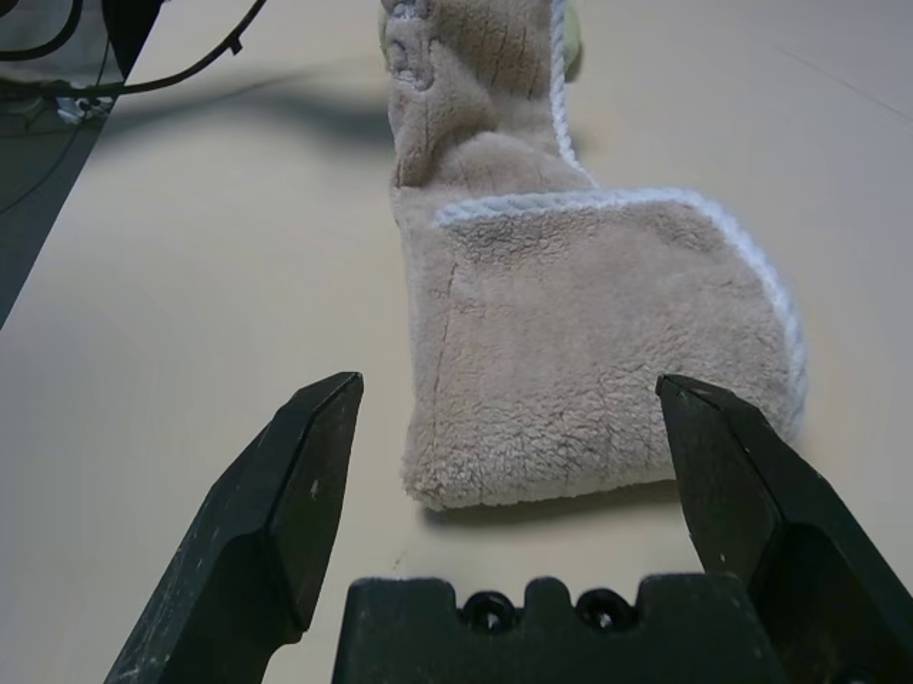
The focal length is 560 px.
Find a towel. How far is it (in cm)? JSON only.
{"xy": [562, 291], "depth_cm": 21.1}
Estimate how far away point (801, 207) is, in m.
0.330
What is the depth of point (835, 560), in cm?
7.1
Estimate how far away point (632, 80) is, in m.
0.461
